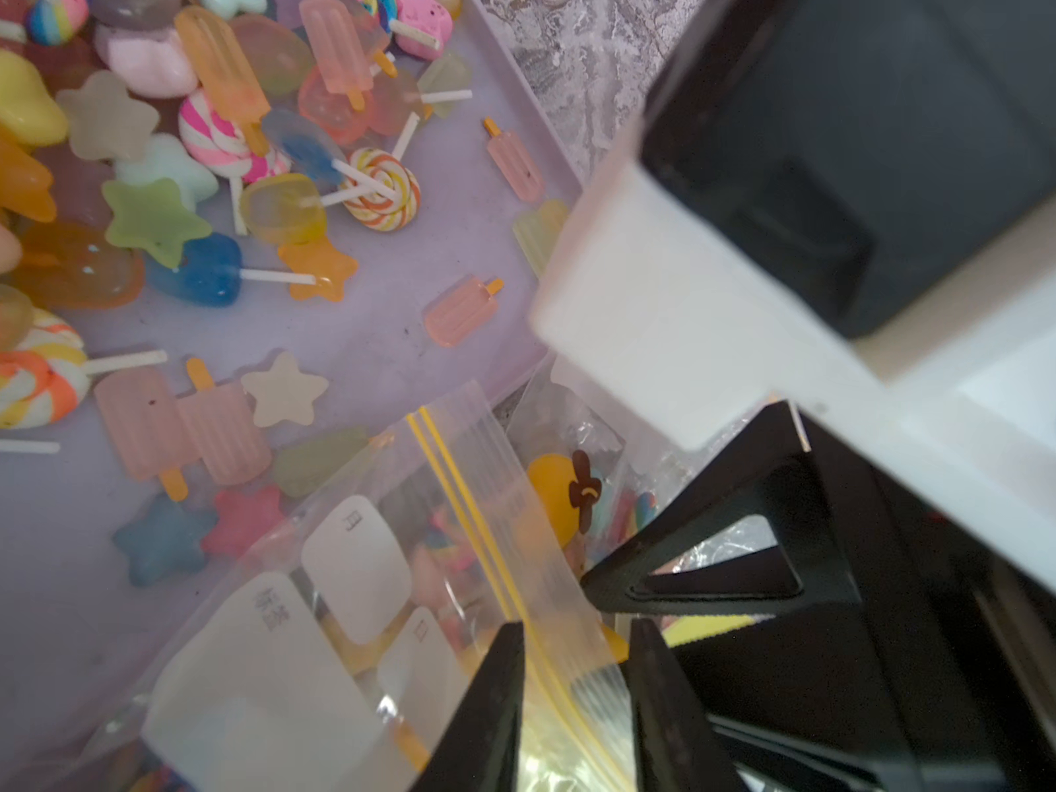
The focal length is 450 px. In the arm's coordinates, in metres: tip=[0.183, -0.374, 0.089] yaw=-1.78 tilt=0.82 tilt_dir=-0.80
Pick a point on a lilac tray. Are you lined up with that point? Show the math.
Lilac tray: at (58, 633)
Going straight down, the gripper lands at: (540, 617)
Error right in the image ≈ -0.103 m
Error up in the image ≈ -0.003 m
Image right, in the arm's axes = (cos(yaw), sin(yaw)) = (cos(-1.78), sin(-1.78)) = (-0.208, -0.978)
Image up, in the arm's axes = (-sin(yaw), cos(yaw)) = (0.978, -0.208)
Move = error right × image right + error up × image up = -0.103 × (-0.208, -0.978) + (-0.003) × (0.978, -0.208) = (0.018, 0.101) m
Goal = tip + move = (0.183, -0.374) + (0.018, 0.101) = (0.201, -0.273) m
Distance to move = √(0.018² + 0.101²) = 0.103 m
Lined up (within 0.02 m)? 0.103 ≥ 0.02, so no
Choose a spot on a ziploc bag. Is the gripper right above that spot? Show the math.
Ziploc bag: at (309, 688)
Going straight down, the gripper lands at: (540, 617)
Error right in the image ≈ -0.050 m
Error up in the image ≈ -0.007 m
Image right, in the arm's axes = (cos(yaw), sin(yaw)) = (cos(-1.78), sin(-1.78)) = (-0.208, -0.978)
Image up, in the arm's axes = (-sin(yaw), cos(yaw)) = (0.978, -0.208)
Move = error right × image right + error up × image up = -0.050 × (-0.208, -0.978) + (-0.007) × (0.978, -0.208) = (0.004, 0.050) m
Goal = tip + move = (0.183, -0.374) + (0.004, 0.050) = (0.187, -0.324) m
Distance to move = √(0.004² + 0.050²) = 0.050 m
Lined up (within 0.02 m)? 0.050 ≥ 0.02, so no
